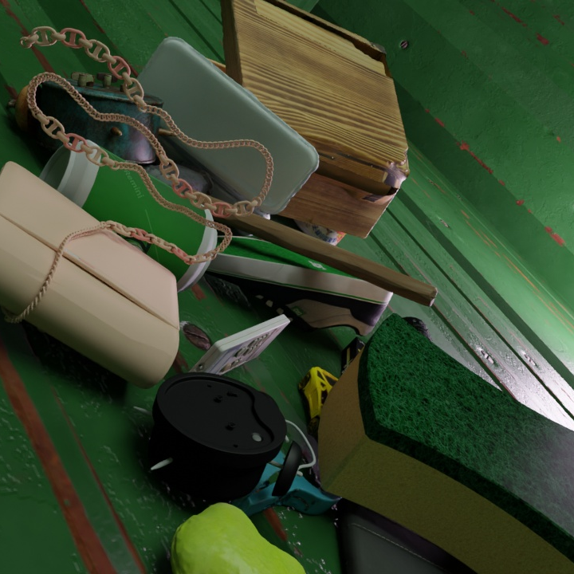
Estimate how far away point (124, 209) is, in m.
0.562
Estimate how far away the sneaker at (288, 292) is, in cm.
77.2
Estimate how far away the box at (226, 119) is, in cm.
80.8
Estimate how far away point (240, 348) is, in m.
0.610
